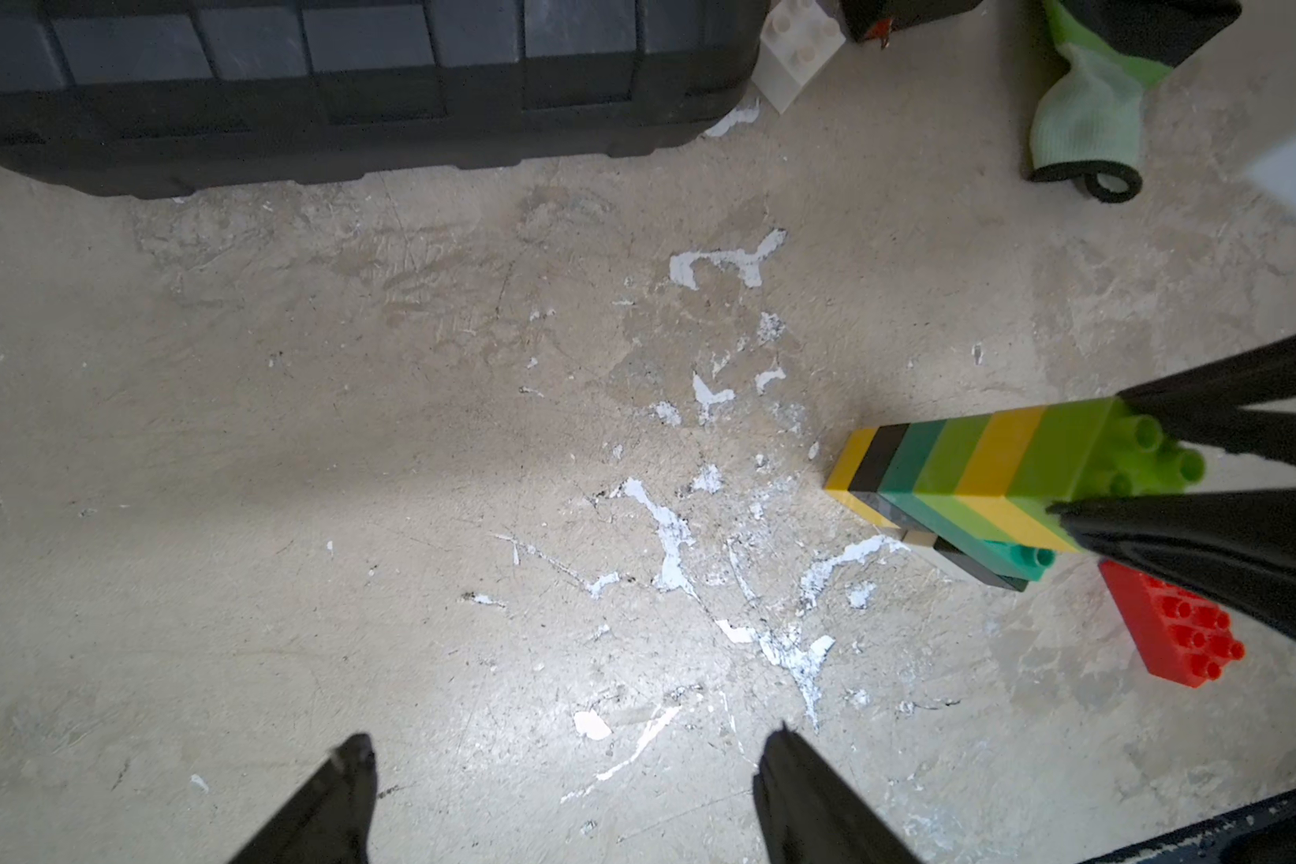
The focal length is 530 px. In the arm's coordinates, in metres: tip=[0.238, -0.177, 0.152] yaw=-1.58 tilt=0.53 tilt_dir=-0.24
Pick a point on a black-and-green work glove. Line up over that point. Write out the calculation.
Black-and-green work glove: at (1125, 41)
Spot straight below the gripper: (537, 602)
Offset right in the image ≈ 0.279 m
Offset up in the image ≈ 0.245 m
Image right, in the arm's axes = (cos(yaw), sin(yaw)) = (cos(-1.58), sin(-1.58)) = (-0.009, -1.000)
Image up, in the arm's axes = (-sin(yaw), cos(yaw)) = (1.000, -0.009)
Move = offset right * image right + offset up * image up = 0.279 * (-0.009, -1.000) + 0.245 * (1.000, -0.009) = (0.242, -0.281) m
Goal = tip + move = (0.238, -0.177) + (0.242, -0.281) = (0.480, -0.458) m
Length of the move = sqrt(0.242^2 + (-0.281)^2) = 0.371 m
Lined up before moving (within 0.02 m)? 0.371 >= 0.02, so no
